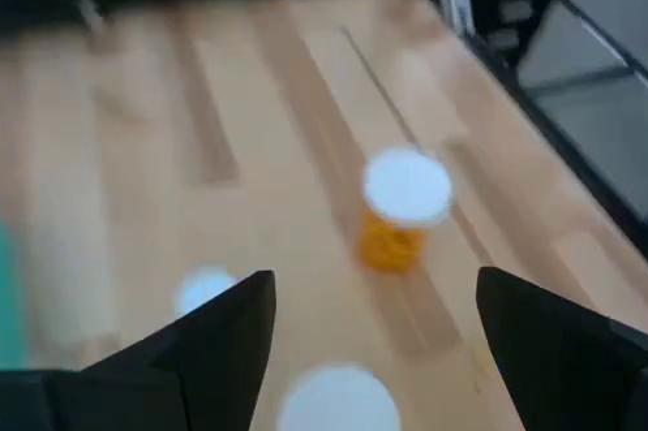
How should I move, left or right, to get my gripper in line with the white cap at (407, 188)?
Right
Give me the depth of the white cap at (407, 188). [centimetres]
About 21.3 centimetres
